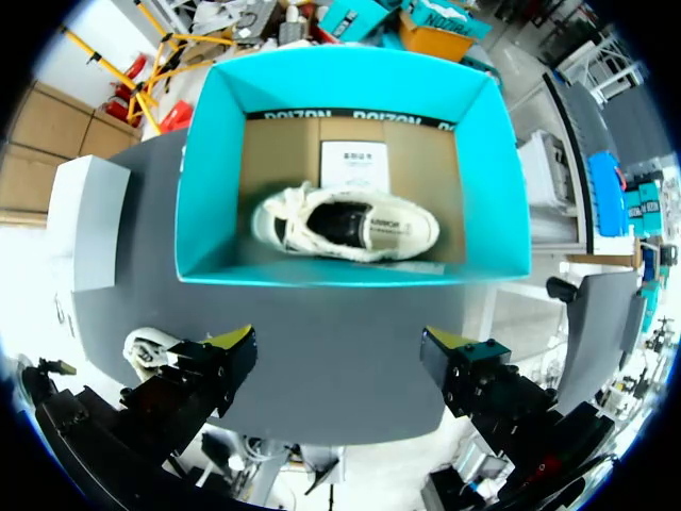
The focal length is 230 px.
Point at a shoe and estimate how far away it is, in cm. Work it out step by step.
Location: (358, 224)
Opposite edges: (341, 257), (349, 186)
Apparent size = √((349 - 341)² + (257 - 186)²) = 71 px
Actual size ≈ 8.4 cm
Depth = focal length × actual size / apparent size = 230 × 8.4 / 71 = 27.2 cm
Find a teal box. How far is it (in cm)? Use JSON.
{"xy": [242, 85], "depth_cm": 24.3}
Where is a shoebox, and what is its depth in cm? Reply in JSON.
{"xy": [261, 130], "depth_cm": 33.7}
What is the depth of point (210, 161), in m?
0.24
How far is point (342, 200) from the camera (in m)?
0.28
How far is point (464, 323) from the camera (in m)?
0.35
